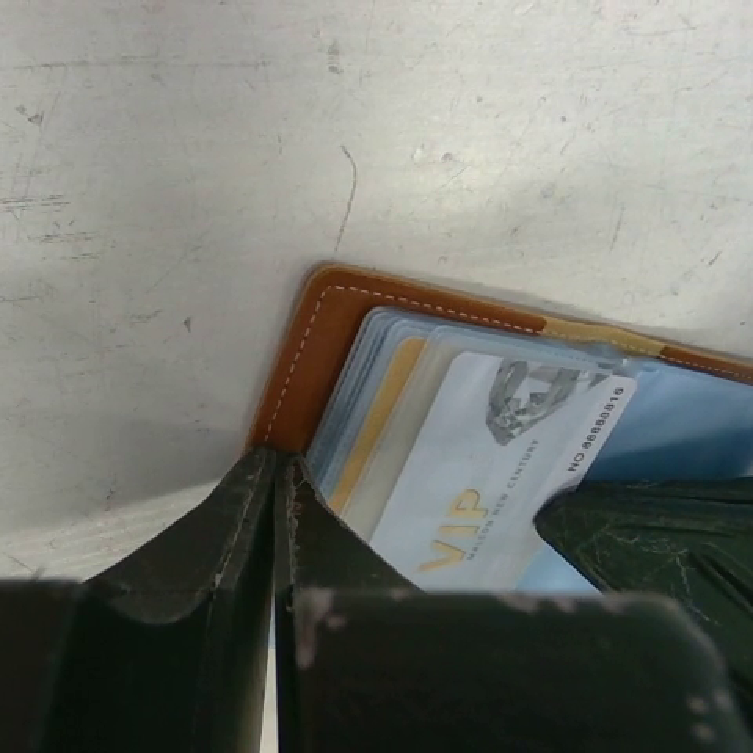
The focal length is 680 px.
To close the horizontal gap between the white VIP card seen at column 501, row 455 and the gripper by moving only the gripper, should it be shifted right or left?

Right

Would the white VIP card seen at column 501, row 455 be cut away before the middle if you cropped the photo bit by bit from its left side?

No

